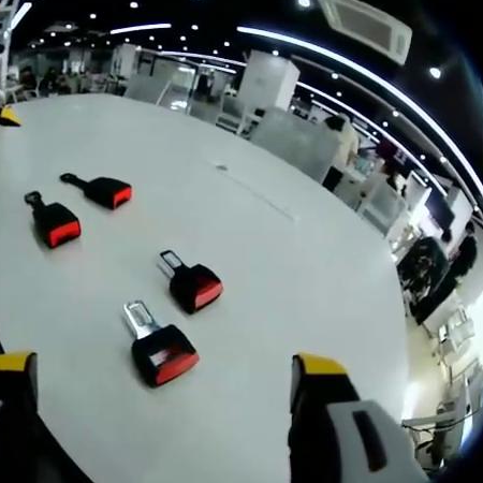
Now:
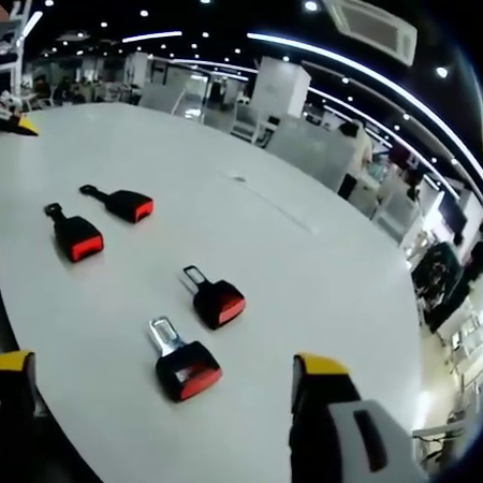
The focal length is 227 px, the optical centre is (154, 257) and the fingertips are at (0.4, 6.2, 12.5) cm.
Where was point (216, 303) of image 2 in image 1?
[192, 286]
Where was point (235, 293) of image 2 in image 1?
[212, 277]
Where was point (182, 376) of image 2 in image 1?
[157, 360]
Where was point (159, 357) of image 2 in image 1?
[134, 341]
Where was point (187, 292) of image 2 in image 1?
[163, 276]
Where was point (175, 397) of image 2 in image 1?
[151, 382]
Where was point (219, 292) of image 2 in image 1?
[195, 276]
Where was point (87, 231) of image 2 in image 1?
[65, 216]
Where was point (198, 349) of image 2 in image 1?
[173, 332]
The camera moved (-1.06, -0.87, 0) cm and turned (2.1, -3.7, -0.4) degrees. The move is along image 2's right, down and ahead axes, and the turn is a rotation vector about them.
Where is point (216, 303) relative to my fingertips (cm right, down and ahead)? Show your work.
Match in image 1: (192, 286)
Lens distortion: small
With the camera's turn undone = (192, 286) rotated by (-2.1, 3.7, 0.4) degrees = (207, 295)
Parallax in x = 207 - 216 = -9 px, too small to triangulate
Depth by eye ~ 24.1 cm
Right of the camera ~ 6.8 cm
Down from the camera ~ 5.0 cm
Offset = (right, down, depth) - fingertips = (6.8, 5.0, 24.1) - (0.4, 6.2, 12.5) = (6.4, -1.2, 11.6) cm
Would the fingertips close on that exact spot? no
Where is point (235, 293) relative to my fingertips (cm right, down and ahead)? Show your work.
Match in image 1: (212, 277)
Lens distortion: small
With the camera's turn undone = (212, 277) rotated by (-2.1, 3.7, 0.4) degrees = (228, 286)
Parallax in x = 228 - 235 = -7 px, too small to triangulate
Depth by eye ~ 25.2 cm
Right of the camera ~ 9.5 cm
Down from the camera ~ 4.2 cm
Offset = (right, down, depth) - fingertips = (9.5, 4.2, 25.2) - (0.4, 6.2, 12.5) = (9.1, -2.0, 12.7) cm
Would the fingertips close on that exact spot? no
